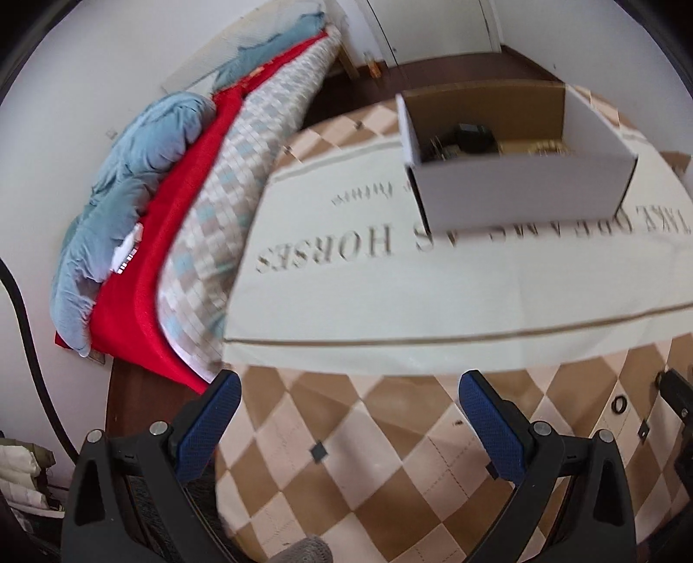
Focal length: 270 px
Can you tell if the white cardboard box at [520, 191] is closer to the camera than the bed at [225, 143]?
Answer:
yep
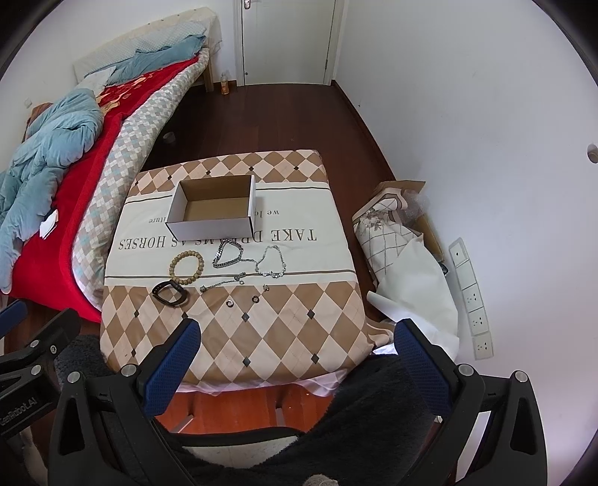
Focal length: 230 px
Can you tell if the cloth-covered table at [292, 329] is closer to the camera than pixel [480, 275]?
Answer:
yep
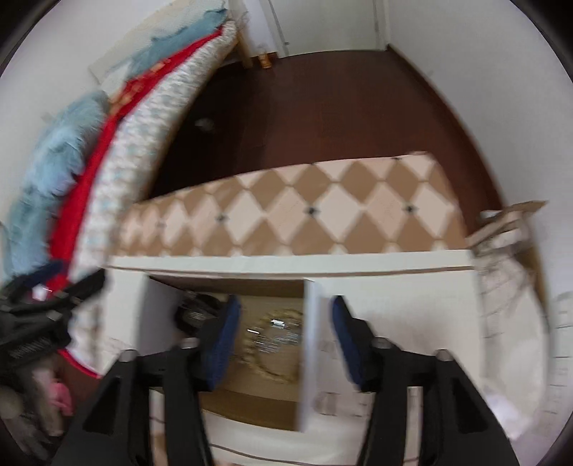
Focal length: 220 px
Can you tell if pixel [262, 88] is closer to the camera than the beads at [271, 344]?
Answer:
nope
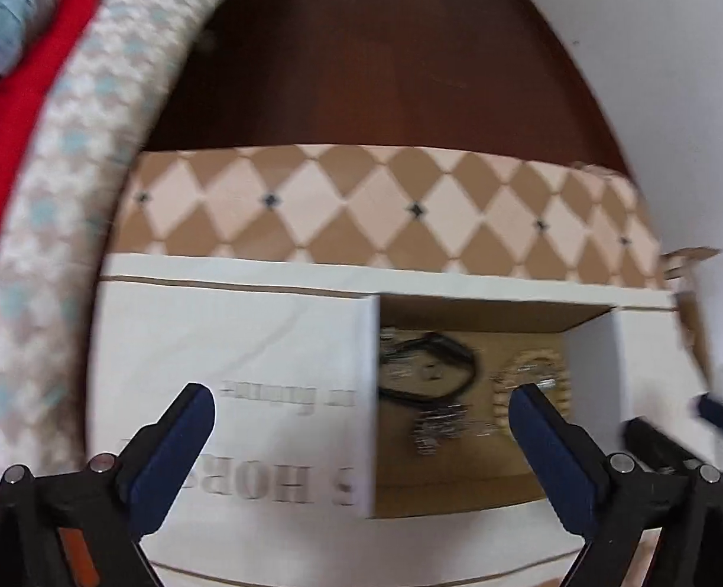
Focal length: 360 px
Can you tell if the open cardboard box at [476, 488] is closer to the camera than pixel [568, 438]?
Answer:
nope
